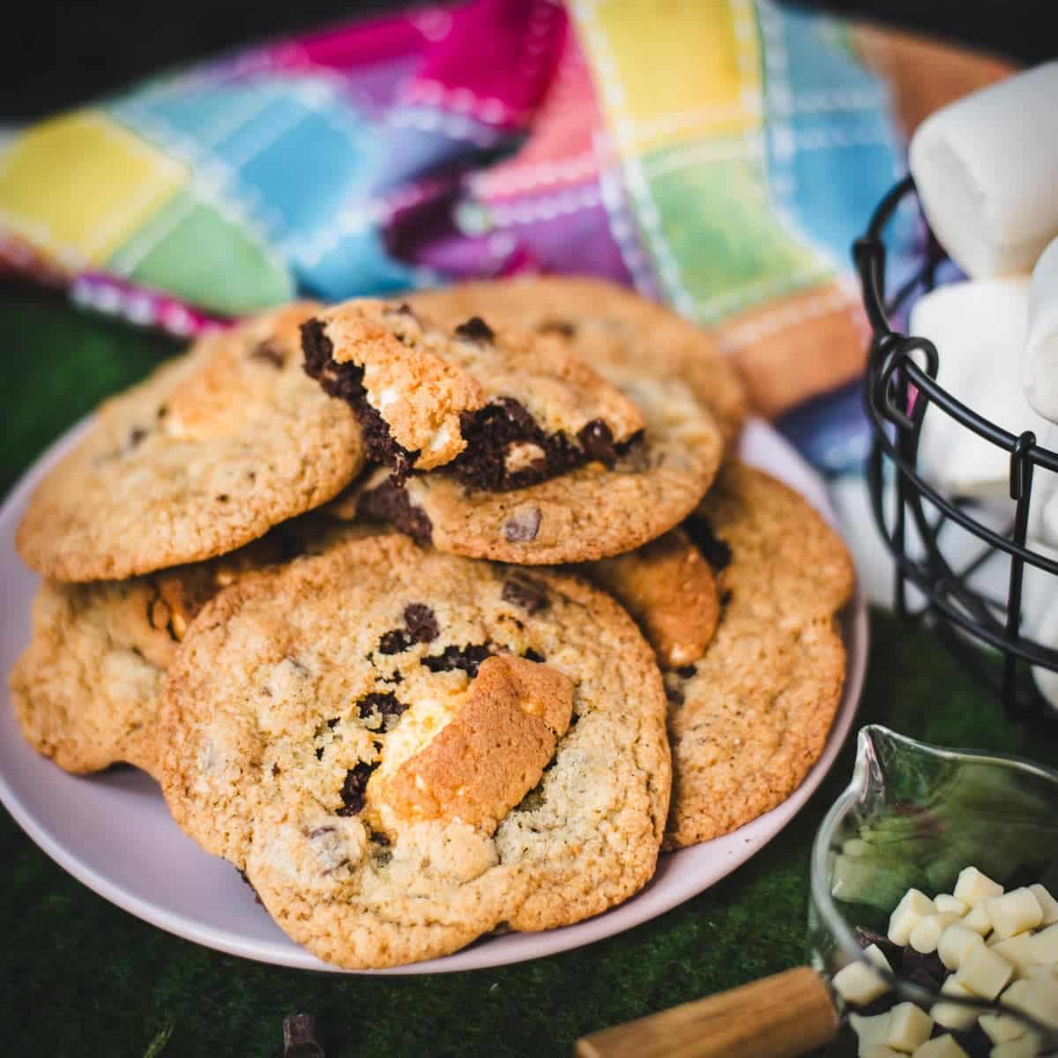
Looking at the picture, what's the actual width of the stack of cookies? Reply in plain English. Maybe 15.3 cm.
how wide the chocolate chip cookie near 420,750 is? Reply in plain English. Something like 9.1 cm.
Longest visible extent of the broken cookie piece near 466,395? Reply in plain English. Approximately 6.6 cm.
Need to know how long the white marshmallow near 975,383 is before moving on. Reply in plain English. Looks like 4.1 cm.
I'm wondering how far the stack of cookies near 435,608 is from the white marshmallow near 975,383. Reply in plain English. It comes to 11.3 cm.
